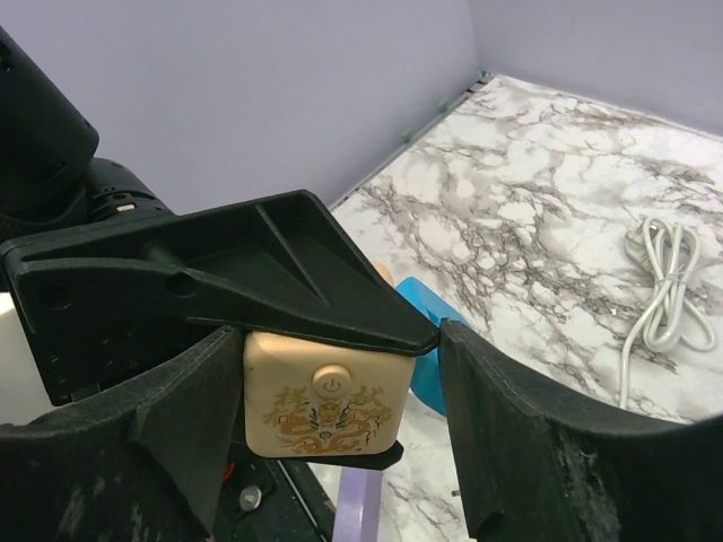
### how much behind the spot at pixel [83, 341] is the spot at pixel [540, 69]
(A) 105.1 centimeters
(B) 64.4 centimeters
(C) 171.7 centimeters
B

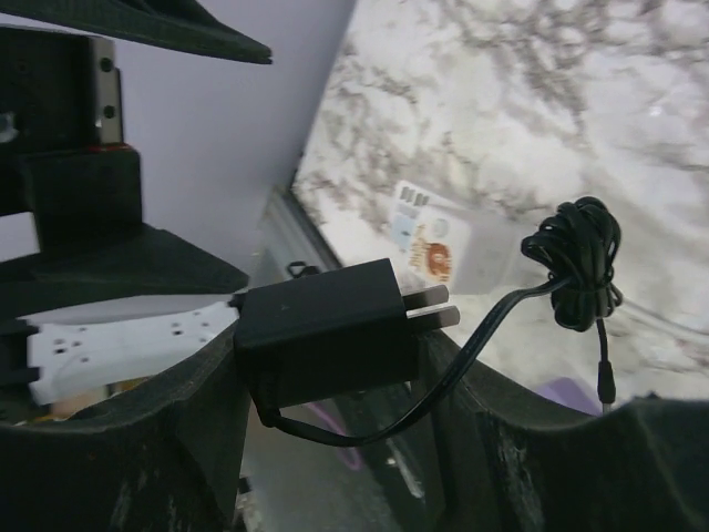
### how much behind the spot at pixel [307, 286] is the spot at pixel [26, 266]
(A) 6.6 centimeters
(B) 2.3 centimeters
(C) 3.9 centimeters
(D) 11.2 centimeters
C

